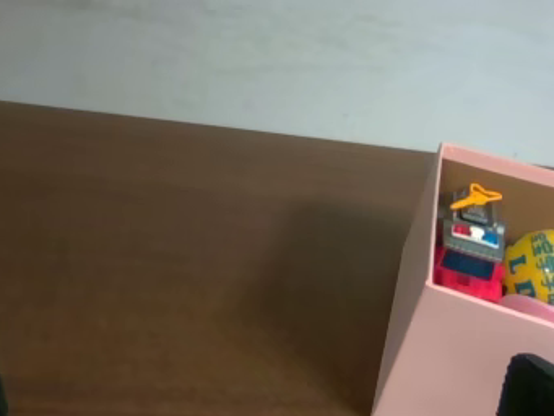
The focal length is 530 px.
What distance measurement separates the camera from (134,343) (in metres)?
0.319

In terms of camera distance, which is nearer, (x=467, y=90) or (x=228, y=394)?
(x=228, y=394)

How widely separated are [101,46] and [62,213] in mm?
237

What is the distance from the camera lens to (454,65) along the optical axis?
60.4cm

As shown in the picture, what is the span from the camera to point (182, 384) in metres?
0.300

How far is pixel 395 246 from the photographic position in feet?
1.512

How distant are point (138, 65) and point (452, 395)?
47.1 cm

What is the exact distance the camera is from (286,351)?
335 mm

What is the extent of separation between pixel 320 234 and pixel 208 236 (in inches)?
3.84

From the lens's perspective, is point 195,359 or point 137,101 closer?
point 195,359

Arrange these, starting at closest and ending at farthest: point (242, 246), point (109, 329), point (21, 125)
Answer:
point (109, 329)
point (242, 246)
point (21, 125)

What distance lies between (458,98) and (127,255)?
1.423 ft

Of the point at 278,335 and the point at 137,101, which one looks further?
the point at 137,101

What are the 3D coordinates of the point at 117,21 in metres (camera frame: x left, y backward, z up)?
(0.172, -0.559, 0.201)

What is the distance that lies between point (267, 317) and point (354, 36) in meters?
0.356

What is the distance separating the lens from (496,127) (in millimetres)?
647

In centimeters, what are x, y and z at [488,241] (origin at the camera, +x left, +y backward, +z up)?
(-13.9, -35.2, -2.2)

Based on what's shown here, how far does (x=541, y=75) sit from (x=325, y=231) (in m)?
0.350

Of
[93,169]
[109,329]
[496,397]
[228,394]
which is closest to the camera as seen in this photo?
[496,397]

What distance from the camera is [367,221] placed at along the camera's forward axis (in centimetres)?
48.9

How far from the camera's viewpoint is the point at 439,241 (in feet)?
1.189

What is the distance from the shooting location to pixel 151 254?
39.5cm

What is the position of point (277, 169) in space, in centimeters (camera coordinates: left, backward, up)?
(0.1, -54.8, 4.0)
